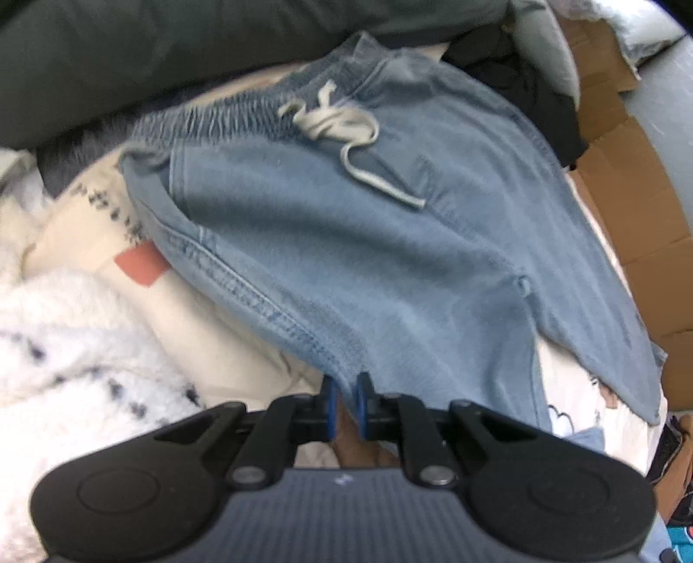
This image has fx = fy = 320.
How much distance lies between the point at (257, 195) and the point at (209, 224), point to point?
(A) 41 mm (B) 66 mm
(A)
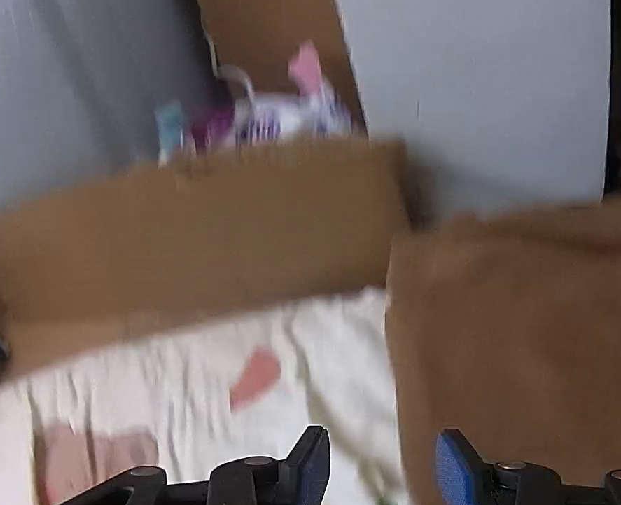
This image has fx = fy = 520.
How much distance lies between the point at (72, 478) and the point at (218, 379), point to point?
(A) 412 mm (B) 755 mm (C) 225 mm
(C)
